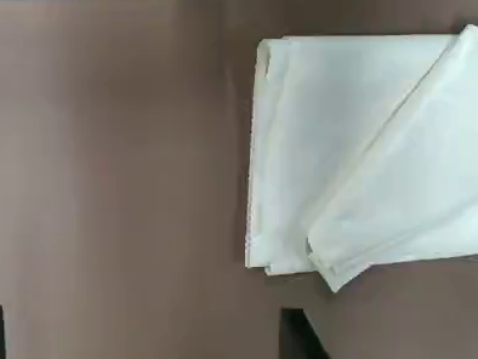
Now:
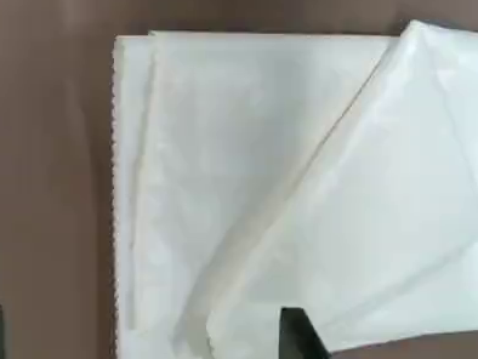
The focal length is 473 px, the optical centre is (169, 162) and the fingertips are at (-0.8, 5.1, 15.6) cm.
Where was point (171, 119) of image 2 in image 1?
[294, 96]
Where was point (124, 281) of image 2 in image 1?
[254, 203]
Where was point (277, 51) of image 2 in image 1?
[368, 48]
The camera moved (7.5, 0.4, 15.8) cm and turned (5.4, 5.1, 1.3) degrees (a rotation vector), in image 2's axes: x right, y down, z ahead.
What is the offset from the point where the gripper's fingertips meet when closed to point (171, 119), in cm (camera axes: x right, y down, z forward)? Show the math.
Same point in image 1: (294, 96)
Lens distortion: small
Corrected for the turn = (294, 96) rotated by (-5.4, -5.1, -1.3) degrees = (248, 140)
Disparity in x = 248 - 171 = 77 px
Pixels from centre = 248 - 169 = 79 px
Depth = (focal length · move right - pixels from centre · move ahead) / disparity = (473 · 7.5 - 79 · 15.8) / 77 = (3547.5 - 1248.2) / 77 = 2299.3 / 77 = 29.9 cm
Right of the camera = (x - centre x) · depth / focal length = (171 - 169) · 29.9 / 473 = 0.1 cm
Down from the camera = (y - centre y) · depth / focal length = (119 - 162) · 29.9 / 473 = -2.7 cm
Offset = (right, down, depth) - fingertips = (0.1, -2.7, 29.9) - (-0.8, 5.1, 15.6) = (0.9, -7.8, 14.3) cm
Between the fingers? no
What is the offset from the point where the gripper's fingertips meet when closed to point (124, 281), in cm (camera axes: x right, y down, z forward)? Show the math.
Same point in image 1: (254, 203)
Lens distortion: small
Corrected for the turn = (254, 203) rotated by (-5.4, -5.1, -1.3) degrees = (213, 246)
Disparity in x = 213 - 124 = 89 px
Pixels from centre = 213 - 169 = 44 px
Depth = (focal length · move right - pixels from centre · move ahead) / disparity = (473 · 7.5 - 44 · 15.8) / 89 = (3547.5 - 695.2) / 89 = 2852.3 / 89 = 32.0 cm
Right of the camera = (x - centre x) · depth / focal length = (124 - 169) · 32.0 / 473 = -3.0 cm
Down from the camera = (y - centre y) · depth / focal length = (281 - 162) · 32.0 / 473 = 8.1 cm
Offset = (right, down, depth) - fingertips = (-3.0, 8.1, 32.0) - (-0.8, 5.1, 15.6) = (-2.2, 3.0, 16.4) cm
Between the fingers? no
